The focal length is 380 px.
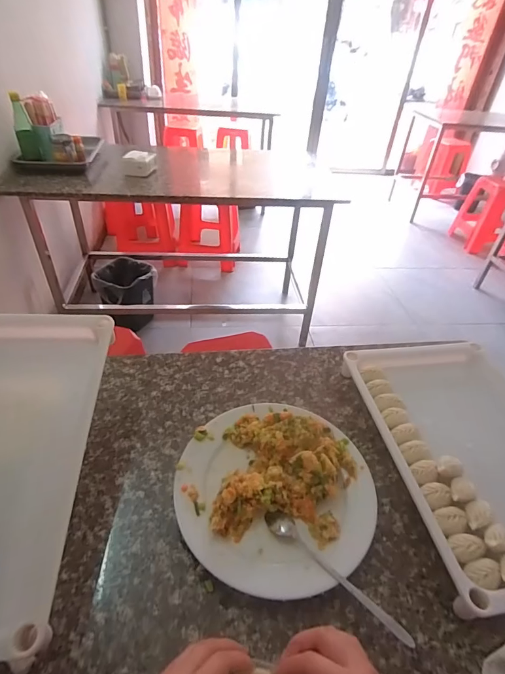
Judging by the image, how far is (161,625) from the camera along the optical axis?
387 millimetres

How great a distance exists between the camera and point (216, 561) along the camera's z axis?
41.5cm

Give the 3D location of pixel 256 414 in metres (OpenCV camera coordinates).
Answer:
(0.006, 0.114, 0.560)

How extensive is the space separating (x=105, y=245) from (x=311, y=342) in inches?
60.43

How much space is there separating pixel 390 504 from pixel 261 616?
0.211 meters

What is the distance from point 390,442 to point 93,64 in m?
2.715

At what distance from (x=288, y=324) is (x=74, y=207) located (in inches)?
45.56

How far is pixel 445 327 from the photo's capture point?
1.965m

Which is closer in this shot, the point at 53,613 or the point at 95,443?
the point at 53,613

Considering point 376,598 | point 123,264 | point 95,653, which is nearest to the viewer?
point 95,653

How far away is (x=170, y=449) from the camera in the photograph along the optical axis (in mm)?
539

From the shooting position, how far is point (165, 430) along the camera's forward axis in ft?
1.840

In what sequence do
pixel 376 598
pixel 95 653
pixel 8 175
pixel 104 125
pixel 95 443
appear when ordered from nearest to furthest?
pixel 95 653, pixel 376 598, pixel 95 443, pixel 8 175, pixel 104 125

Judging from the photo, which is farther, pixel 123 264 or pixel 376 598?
pixel 123 264

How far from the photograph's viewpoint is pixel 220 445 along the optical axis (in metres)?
0.526

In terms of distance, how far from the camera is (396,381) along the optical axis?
709mm

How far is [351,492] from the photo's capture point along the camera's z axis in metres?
0.488

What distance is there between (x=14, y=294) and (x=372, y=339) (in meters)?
1.556

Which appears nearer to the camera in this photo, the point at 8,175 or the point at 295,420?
the point at 295,420

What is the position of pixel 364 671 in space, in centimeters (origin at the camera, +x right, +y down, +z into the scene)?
(9.0, 27.1, 30.7)

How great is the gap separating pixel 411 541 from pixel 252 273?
1940 mm

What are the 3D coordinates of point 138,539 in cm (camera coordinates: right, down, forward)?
(-13.4, 23.7, 44.5)

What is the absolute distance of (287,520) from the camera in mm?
456
